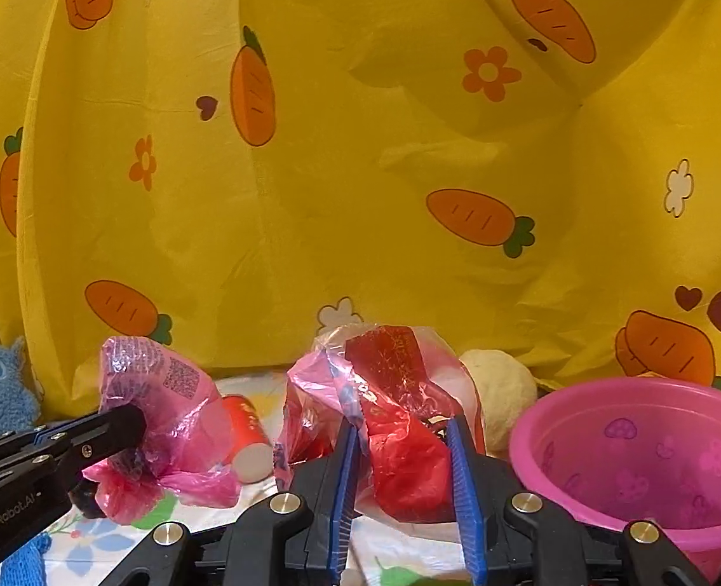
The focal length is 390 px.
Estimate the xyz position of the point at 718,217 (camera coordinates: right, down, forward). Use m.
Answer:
(0.382, -0.098, 0.289)

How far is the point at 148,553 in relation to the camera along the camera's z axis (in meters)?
0.06

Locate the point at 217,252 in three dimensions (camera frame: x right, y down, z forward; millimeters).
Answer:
(-183, -55, 479)

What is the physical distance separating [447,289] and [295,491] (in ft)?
1.73

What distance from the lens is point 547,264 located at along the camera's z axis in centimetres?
57.1

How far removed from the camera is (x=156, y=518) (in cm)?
30.6

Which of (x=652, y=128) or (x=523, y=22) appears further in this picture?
(x=523, y=22)

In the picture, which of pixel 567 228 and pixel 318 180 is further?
pixel 567 228

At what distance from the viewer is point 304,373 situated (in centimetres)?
13.0

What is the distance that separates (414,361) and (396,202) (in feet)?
1.50

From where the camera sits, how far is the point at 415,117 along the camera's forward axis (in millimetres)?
532

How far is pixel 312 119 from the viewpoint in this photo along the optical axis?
0.50 meters

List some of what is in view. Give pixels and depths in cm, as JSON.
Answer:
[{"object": "pink bucket", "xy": [652, 460], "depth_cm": 29.6}, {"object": "cream ball", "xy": [501, 389], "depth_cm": 45.3}]

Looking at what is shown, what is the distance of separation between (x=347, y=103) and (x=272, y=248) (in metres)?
0.25

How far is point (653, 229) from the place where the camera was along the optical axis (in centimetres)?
39.0

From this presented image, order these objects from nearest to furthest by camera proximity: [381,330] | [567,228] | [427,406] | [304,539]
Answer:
[304,539] → [427,406] → [381,330] → [567,228]

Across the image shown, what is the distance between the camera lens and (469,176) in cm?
54.3

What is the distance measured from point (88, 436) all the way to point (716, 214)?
54.3 centimetres
